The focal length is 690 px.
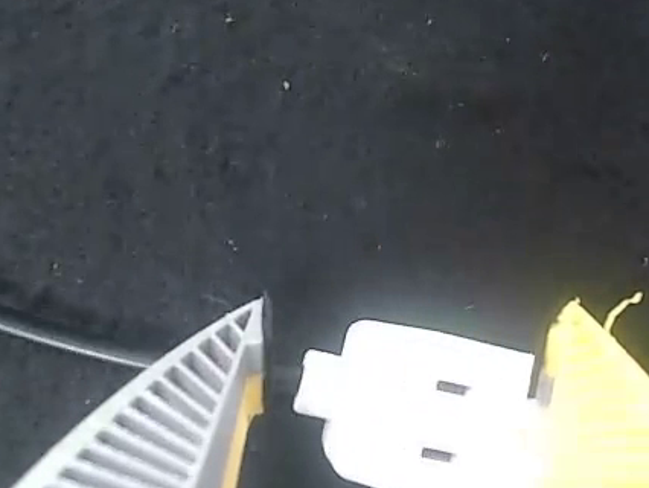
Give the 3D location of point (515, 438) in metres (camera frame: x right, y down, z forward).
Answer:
(0.033, 0.033, 0.119)

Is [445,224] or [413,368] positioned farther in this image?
[445,224]

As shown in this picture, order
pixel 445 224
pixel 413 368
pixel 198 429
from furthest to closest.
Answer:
pixel 445 224, pixel 413 368, pixel 198 429

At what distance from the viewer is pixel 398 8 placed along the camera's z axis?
0.15m

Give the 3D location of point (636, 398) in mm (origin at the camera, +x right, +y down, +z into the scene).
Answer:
(45, 22, 99)

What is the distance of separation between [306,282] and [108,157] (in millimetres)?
46

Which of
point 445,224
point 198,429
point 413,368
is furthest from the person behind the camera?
point 445,224

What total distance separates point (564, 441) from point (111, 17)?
11.2 cm

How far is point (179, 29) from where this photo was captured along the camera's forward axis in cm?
14.0

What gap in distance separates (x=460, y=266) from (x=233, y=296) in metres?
0.05

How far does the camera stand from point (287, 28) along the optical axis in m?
0.14

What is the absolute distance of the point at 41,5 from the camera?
0.447ft

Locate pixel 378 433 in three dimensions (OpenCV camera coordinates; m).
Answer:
(0.009, 0.033, 0.120)

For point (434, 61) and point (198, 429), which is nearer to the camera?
point (198, 429)

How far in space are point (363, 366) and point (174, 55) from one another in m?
0.07

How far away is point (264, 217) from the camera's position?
0.14 meters

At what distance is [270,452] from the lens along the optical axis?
0.14 metres

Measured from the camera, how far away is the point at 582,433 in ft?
0.31

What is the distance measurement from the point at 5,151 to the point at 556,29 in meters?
0.12

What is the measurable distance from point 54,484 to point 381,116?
9.2cm

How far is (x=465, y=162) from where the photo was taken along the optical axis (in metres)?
0.15

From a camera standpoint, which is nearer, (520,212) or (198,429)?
(198,429)

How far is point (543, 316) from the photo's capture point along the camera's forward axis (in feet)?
0.48
